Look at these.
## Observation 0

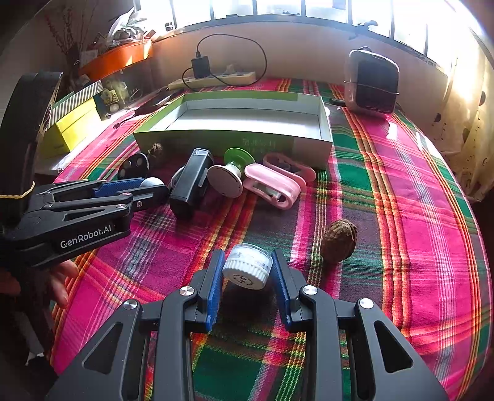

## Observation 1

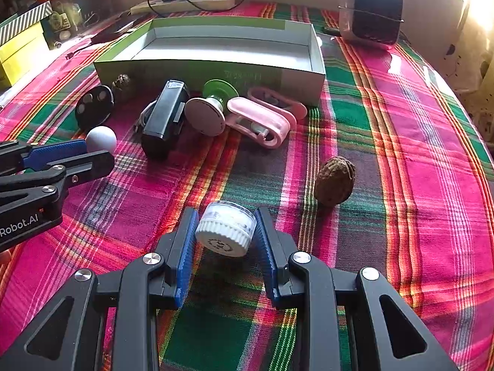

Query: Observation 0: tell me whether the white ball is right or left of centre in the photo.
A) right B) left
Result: B)
